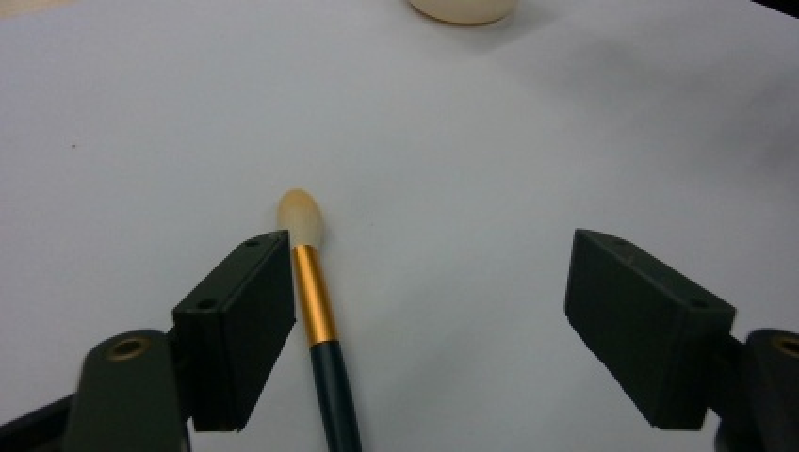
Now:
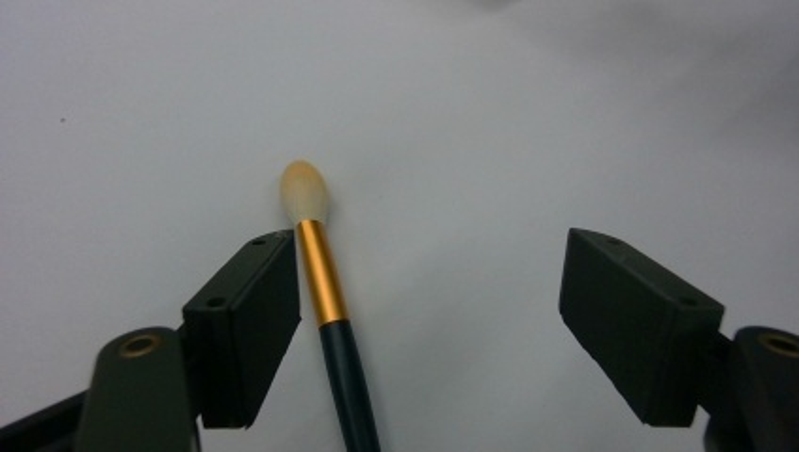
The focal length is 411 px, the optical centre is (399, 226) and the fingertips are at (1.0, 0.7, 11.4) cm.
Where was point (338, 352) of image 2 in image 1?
[328, 371]
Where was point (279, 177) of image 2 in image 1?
[277, 204]
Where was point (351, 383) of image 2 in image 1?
[339, 401]
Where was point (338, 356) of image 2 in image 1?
[327, 375]
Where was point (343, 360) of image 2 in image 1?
[332, 379]
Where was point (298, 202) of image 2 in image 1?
[294, 227]
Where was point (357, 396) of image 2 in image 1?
[344, 414]
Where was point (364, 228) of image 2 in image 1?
[357, 254]
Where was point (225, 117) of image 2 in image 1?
[226, 146]
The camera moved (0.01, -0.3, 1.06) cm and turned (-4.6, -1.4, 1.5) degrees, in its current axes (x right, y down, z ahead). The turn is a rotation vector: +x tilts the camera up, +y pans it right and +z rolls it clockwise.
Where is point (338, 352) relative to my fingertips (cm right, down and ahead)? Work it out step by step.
Match in image 1: (328, 371)
Lens distortion: small
With the camera's turn undone = (328, 371) rotated by (4.6, 1.4, -1.5) degrees = (343, 336)
Parallax in y = 336 - 352 = -16 px
Pixels from centre = 336 - 226 = 110 px
Depth = (focal length * move down - pixels from centre * move ahead) / parallax = (411 * (-0.3) - 110 * 1.06) / (-16) = (-123.3 - 116.6) / (-16) = -239.9 / (-16) = 15.0 cm
Right of the camera = (x - centre x) * depth / focal length = (338 - 399) * 15.0 / 411 = -2.2 cm
Down from the camera = (y - centre y) * depth / focal length = (352 - 226) * 15.0 / 411 = 4.6 cm
From the fingertips = (right, down, depth) - fingertips = (-2.2, 4.6, 15.0) - (1.0, 0.7, 11.4) = (-3.2, 3.9, 3.6) cm
Between the fingers? no
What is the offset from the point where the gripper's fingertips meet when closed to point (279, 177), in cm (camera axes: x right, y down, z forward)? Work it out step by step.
Match in image 1: (277, 204)
Lens distortion: small
With the camera's turn undone = (277, 204) rotated by (4.6, 1.4, -1.5) degrees = (286, 174)
Parallax in x = 286 - 279 = 7 px, too small to triangulate
Depth ~ 20.0 cm
Right of the camera = (x - centre x) * depth / focal length = (279 - 399) * 20.0 / 411 = -5.8 cm
Down from the camera = (y - centre y) * depth / focal length = (177 - 226) * 20.0 / 411 = -2.4 cm
From the fingertips = (right, down, depth) - fingertips = (-5.8, -2.4, 20.0) - (1.0, 0.7, 11.4) = (-6.8, -3.1, 8.6) cm
Between the fingers? no
